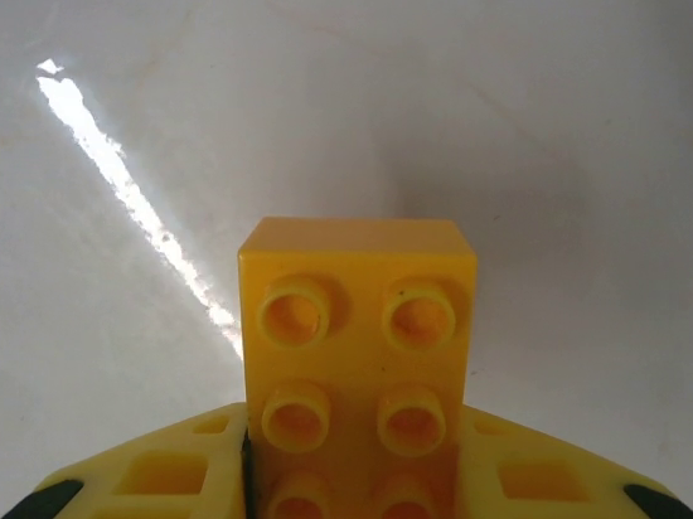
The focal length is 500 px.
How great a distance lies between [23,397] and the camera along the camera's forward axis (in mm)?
140

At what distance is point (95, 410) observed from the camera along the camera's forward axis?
14.0 centimetres

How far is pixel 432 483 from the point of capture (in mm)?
76

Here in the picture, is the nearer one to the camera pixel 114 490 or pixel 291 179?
pixel 114 490

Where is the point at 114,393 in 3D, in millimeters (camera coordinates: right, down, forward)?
(-65, 37, 138)

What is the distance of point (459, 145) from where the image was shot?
4.43 inches

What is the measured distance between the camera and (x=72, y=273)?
0.126 metres

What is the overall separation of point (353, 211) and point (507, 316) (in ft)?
0.157

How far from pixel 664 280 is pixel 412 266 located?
89 mm

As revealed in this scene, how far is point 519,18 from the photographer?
103 millimetres

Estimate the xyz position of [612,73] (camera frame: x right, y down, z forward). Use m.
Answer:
(0.058, -0.040, 0.106)

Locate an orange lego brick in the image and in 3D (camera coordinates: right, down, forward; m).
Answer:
(358, 362), at (0.002, 0.015, 0.071)

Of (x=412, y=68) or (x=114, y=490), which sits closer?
(x=114, y=490)

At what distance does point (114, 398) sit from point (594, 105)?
14.4 cm

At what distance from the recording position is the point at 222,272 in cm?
12.5

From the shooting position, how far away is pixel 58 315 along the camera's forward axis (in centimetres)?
13.0

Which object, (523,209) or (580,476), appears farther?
(523,209)
